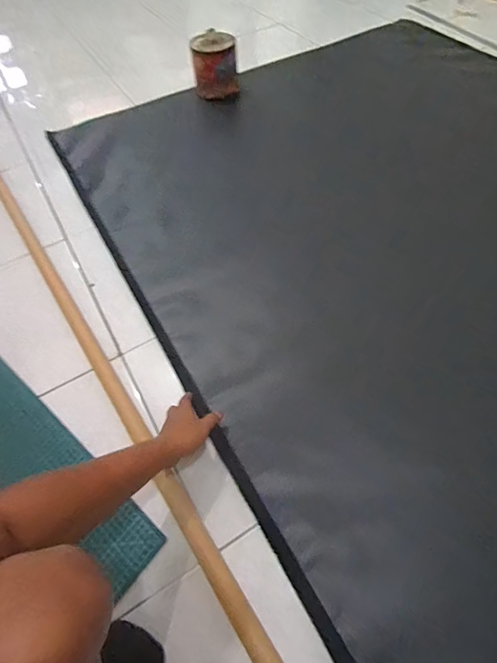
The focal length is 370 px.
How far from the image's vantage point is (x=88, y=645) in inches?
9.50

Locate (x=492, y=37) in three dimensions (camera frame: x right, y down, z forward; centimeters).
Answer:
(91.4, -110.7, 139.9)

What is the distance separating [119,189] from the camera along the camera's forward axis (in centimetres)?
102.9

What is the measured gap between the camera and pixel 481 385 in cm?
137.4

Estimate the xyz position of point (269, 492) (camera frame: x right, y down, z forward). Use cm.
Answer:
(3.2, 25.6, 59.7)

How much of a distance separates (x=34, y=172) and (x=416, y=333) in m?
1.259

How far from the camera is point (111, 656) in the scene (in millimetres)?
501

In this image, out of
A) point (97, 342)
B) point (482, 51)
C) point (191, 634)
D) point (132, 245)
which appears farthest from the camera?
point (482, 51)

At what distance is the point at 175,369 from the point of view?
716 mm

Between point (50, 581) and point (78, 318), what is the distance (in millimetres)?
647

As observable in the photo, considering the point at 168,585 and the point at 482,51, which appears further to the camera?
the point at 482,51

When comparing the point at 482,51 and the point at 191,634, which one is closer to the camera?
the point at 191,634

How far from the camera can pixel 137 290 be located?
0.832m

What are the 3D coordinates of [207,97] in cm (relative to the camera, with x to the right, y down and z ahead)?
(-14.3, -80.0, 124.6)

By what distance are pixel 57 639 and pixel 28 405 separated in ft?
1.909

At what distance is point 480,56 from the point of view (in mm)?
1340

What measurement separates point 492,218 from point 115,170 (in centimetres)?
135.1

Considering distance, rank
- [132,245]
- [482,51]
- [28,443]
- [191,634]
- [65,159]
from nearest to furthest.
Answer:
1. [191,634]
2. [28,443]
3. [132,245]
4. [65,159]
5. [482,51]

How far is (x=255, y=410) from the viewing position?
68.1cm

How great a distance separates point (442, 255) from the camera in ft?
5.006

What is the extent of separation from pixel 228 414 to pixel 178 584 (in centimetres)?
26.0

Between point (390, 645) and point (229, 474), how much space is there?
0.303 metres

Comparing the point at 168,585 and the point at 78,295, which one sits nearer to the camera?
the point at 168,585
